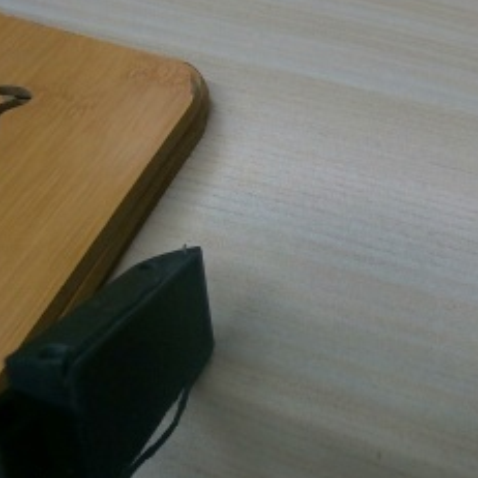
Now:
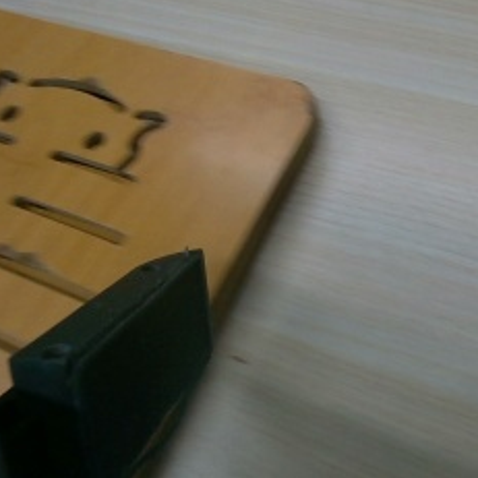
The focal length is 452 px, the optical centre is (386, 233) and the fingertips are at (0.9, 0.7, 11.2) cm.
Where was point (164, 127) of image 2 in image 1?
[27, 103]
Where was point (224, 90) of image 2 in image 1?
[102, 67]
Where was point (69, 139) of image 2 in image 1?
out of view
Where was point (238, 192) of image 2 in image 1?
[107, 175]
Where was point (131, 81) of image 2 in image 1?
out of view
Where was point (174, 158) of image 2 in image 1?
[36, 137]
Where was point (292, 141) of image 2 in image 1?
[175, 123]
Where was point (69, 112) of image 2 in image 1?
out of view
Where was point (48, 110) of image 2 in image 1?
out of view
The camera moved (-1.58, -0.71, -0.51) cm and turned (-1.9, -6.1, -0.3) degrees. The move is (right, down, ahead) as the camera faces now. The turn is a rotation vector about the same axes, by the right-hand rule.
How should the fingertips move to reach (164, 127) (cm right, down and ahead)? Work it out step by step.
Same point in image 1: (27, 103)
Lens distortion: small
With the camera's turn undone = (27, 103) rotated by (1.9, 6.1, 0.3) degrees = (97, 95)
Disparity in x = 97 - 164 = -67 px
Pixels from centre = 97 - 386 = -289 px
Depth = (focal length * move right - pixels from centre * move ahead) / disparity = (452 * (-1.58) - (-289) * (-0.51)) / (-67) = (-714.16 - 147.39) / (-67) = -861.55 / (-67) = 12.9 cm
Right of the camera = (x - centre x) * depth / focal length = (164 - 386) * 12.9 / 452 = -6.3 cm
Down from the camera = (y - centre y) * depth / focal length = (127 - 233) * 12.9 / 452 = -3.0 cm
Offset = (right, down, depth) - fingertips = (-6.3, -3.0, 12.9) - (0.9, 0.7, 11.2) = (-7.2, -3.7, 1.7) cm
Between the fingers? no
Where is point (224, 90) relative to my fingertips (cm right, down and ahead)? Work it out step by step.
Same point in image 1: (102, 67)
Lens distortion: small
With the camera's turn undone = (102, 67) rotated by (1.9, 6.1, 0.3) degrees = (163, 59)
Disparity in x = 163 - 224 = -61 px
Pixels from centre = 163 - 386 = -223 px
Depth = (focal length * move right - pixels from centre * move ahead) / disparity = (452 * (-1.58) - (-223) * (-0.51)) / (-61) = (-714.16 - 113.73) / (-61) = -827.89 / (-61) = 13.6 cm
Right of the camera = (x - centre x) * depth / focal length = (224 - 386) * 13.6 / 452 = -4.9 cm
Down from the camera = (y - centre y) * depth / focal length = (90 - 233) * 13.6 / 452 = -4.3 cm
Offset = (right, down, depth) - fingertips = (-4.9, -4.3, 13.6) - (0.9, 0.7, 11.2) = (-5.8, -5.0, 2.4) cm
Between the fingers? no
